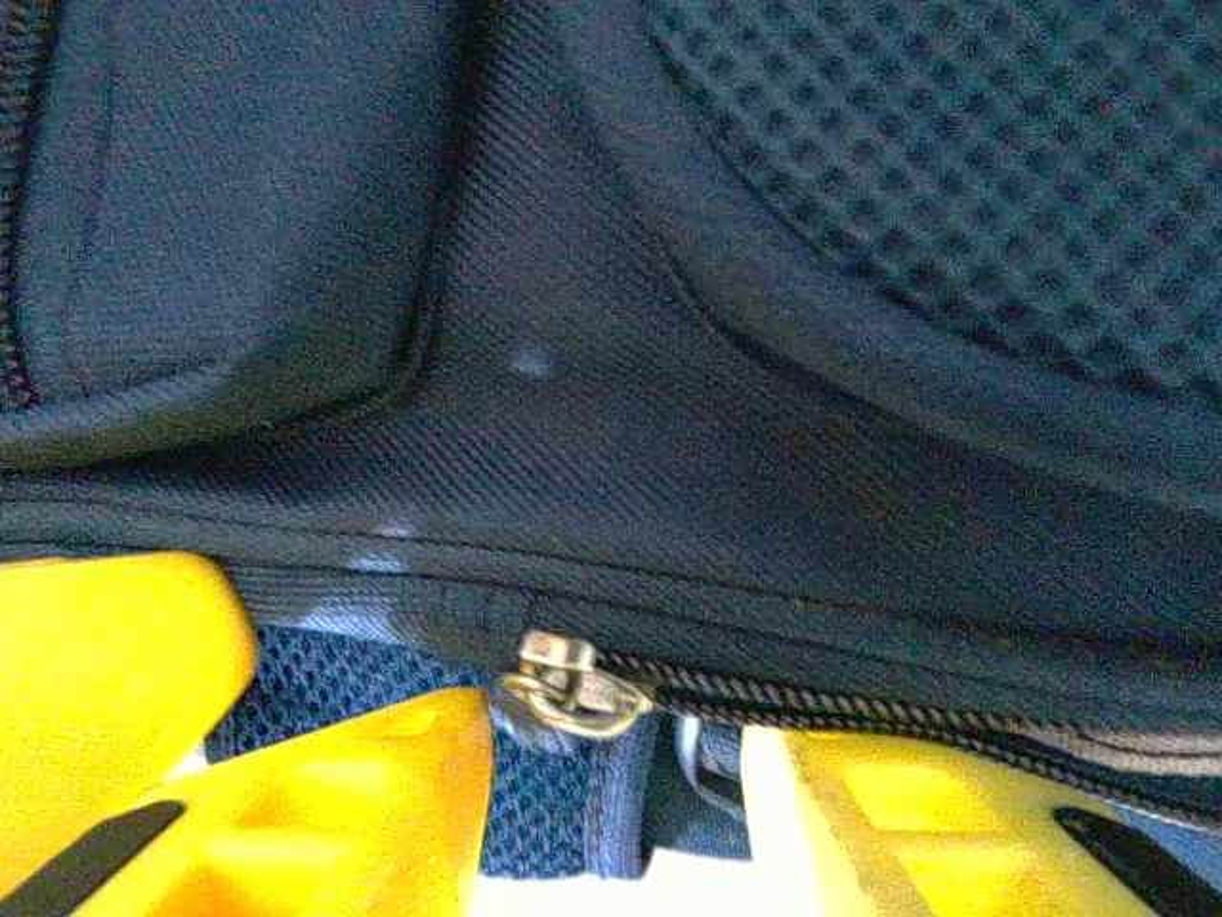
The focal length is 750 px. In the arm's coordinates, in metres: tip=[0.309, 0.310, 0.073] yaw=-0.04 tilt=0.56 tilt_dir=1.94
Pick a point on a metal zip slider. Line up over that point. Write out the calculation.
Metal zip slider: pixel (571, 682)
Spot straight below the gripper: (618, 726)
Gap right in the image ≈ 0.000 m
Gap up in the image ≈ 0.009 m
Image right, in the arm's axes = (cos(yaw), sin(yaw)) = (cos(-0.04), sin(-0.04)) = (0.999, -0.040)
Image up, in the arm's axes = (-sin(yaw), cos(yaw)) = (0.040, 0.999)
Move = gap right · image right + gap up · image up = 0.000 · (0.999, -0.040) + 0.009 · (0.040, 0.999) = (0.000, 0.009) m
Goal = tip + move = (0.309, 0.310) + (0.000, 0.009) = (0.309, 0.319) m
Length of the move = √(0.000² + 0.009²) = 0.009 m
Lined up before the move (within 0.02 m)? 0.009 < 0.02, so yes
